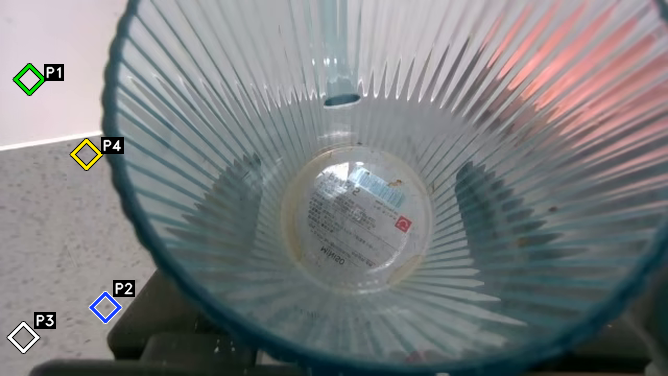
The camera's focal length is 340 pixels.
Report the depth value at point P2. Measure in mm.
278mm
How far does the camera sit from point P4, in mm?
361mm
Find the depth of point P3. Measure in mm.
270mm
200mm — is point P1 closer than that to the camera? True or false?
False
